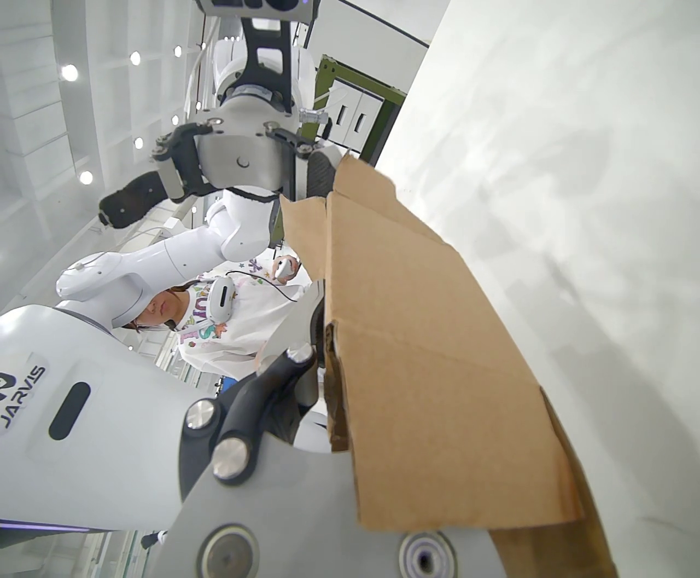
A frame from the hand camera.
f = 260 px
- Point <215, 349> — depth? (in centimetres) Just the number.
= 84.9
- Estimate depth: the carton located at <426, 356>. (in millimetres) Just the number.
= 71
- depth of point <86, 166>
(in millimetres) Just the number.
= 3996
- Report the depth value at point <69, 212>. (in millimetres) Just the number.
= 3819
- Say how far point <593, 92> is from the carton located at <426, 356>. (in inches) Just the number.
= 10.0
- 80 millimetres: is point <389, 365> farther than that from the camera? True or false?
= false
